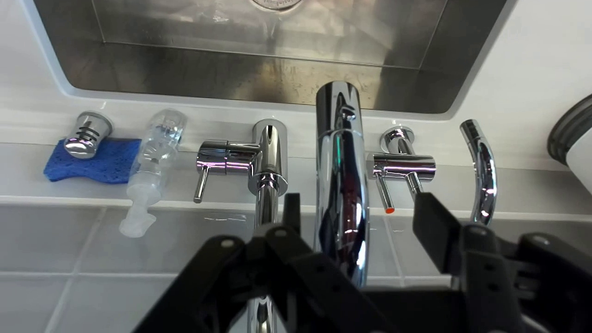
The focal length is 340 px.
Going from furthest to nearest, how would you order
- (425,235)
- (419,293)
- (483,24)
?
(483,24) > (425,235) > (419,293)

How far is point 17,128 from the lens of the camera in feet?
1.64

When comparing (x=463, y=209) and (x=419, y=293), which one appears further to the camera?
(x=463, y=209)

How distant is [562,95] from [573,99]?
23mm

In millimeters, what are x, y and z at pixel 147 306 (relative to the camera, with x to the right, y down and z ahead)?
(-172, 158, 388)

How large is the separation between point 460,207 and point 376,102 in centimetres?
21.7

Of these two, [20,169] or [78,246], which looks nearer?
[78,246]

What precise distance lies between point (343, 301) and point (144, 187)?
1.286 feet

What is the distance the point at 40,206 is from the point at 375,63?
58.8 cm

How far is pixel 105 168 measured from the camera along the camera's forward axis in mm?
475

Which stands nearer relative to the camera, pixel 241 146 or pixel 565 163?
pixel 241 146

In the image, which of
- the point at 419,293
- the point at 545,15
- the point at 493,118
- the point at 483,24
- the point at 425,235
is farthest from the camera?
the point at 493,118

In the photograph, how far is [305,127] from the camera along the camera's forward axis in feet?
1.74

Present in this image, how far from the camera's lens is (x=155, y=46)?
0.61m

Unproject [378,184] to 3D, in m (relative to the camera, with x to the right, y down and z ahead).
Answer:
(0.112, 0.022, 0.478)

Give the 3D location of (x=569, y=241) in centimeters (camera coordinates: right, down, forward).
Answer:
(42.3, 11.3, 52.9)

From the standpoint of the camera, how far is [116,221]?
18.02 inches

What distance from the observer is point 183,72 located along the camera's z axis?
564mm

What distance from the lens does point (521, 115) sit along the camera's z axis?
535 mm

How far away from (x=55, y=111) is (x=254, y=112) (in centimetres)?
28.1

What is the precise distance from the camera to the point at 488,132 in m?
0.56

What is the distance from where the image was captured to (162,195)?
0.47m

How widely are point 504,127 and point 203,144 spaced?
1.553 feet
